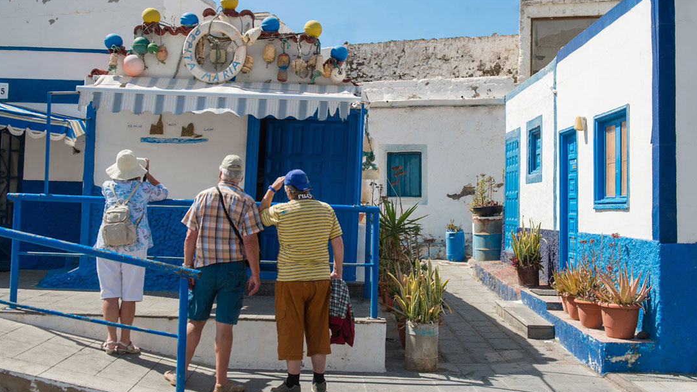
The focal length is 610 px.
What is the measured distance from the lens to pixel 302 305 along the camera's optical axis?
455cm

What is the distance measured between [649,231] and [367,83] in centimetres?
983

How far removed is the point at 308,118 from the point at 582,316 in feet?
12.4

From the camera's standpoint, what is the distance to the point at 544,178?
9.09m

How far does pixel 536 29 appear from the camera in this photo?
1360 cm

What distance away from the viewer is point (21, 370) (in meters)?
4.16

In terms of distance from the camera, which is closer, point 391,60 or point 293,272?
point 293,272

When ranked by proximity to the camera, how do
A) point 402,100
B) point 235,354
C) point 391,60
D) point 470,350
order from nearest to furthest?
point 235,354, point 470,350, point 402,100, point 391,60

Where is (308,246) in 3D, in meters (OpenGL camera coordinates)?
(-0.29, -0.37, -4.50)

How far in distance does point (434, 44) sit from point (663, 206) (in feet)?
39.0

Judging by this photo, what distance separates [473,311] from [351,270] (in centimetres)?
230

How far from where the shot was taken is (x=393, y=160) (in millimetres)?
14066

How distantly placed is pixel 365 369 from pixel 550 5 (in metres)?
10.8

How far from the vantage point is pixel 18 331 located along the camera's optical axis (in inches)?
199

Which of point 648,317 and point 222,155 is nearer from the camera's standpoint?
point 648,317

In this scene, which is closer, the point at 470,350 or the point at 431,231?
the point at 470,350

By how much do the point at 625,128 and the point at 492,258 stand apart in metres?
5.62

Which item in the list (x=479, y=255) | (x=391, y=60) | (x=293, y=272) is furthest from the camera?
(x=391, y=60)

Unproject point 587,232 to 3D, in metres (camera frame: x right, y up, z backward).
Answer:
(2.86, -0.43, -7.17)

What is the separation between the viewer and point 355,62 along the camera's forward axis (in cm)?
1708

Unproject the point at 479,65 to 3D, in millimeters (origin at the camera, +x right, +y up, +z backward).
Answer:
(3485, 3466, -15978)

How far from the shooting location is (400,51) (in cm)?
1678

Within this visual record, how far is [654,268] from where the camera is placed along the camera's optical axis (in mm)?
5445
